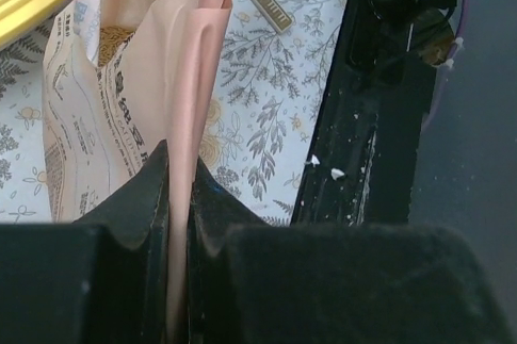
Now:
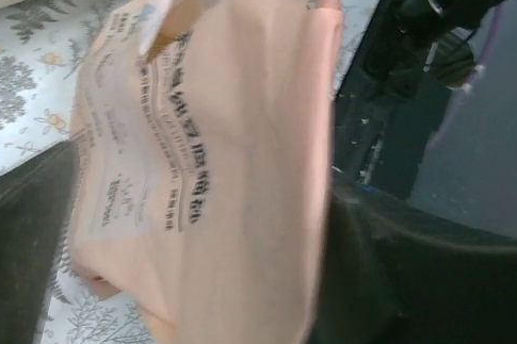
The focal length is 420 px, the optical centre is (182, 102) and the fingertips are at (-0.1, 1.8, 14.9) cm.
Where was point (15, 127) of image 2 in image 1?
[4, 193]
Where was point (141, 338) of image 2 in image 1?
out of view
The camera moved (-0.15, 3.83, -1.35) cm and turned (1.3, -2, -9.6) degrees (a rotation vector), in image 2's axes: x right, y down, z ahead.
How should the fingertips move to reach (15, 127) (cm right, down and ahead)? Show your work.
In image 1: (4, 193)
Lens distortion: small
With the camera's turn undone = (4, 193) rotated by (-1.3, 2, 9.6) degrees = (7, 172)
Disparity in y = 172 - 127 = 45 px
Pixels from centre = 172 - 102 = 70 px
Depth = (focal length * move down - pixels from centre * move ahead) / disparity = (420 * 3.83 - 70 * (-1.35)) / 45 = (1608.6 - (-94.5)) / 45 = 1703.1 / 45 = 37.8 cm
Right of the camera = (x - centre x) * depth / focal length = (15 - 182) * 37.8 / 420 = -15.0 cm
Down from the camera = (y - centre y) * depth / focal length = (127 - 102) * 37.8 / 420 = 2.2 cm
Offset = (right, down, depth) - fingertips = (-15.0, 2.2, 37.8) - (-0.1, 1.8, 14.9) = (-14.9, 0.4, 22.9) cm
Would the fingertips close on that exact spot? no
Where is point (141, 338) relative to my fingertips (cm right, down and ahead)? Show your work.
In image 1: out of view, so can't triangulate
Depth by eye ≈ 34.8 cm
Right of the camera ≈ -3.5 cm
Down from the camera ≈ 19.7 cm
Offset = (right, down, depth) - fingertips = (-3.5, 19.7, 34.8) - (-0.1, 1.8, 14.9) = (-3.4, 17.9, 19.9) cm
Would the fingertips close on that exact spot? no
